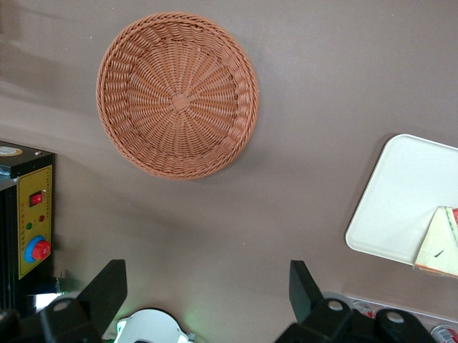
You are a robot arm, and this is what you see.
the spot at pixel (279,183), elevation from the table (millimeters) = 0
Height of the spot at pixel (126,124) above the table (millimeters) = 17
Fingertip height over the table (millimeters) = 415
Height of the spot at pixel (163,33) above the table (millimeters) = 24
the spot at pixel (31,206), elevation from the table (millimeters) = 77
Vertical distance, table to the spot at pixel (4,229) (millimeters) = 130
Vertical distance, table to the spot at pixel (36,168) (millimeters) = 60
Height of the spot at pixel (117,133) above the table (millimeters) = 40
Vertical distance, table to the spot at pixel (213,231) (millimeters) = 0
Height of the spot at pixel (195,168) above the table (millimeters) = 37
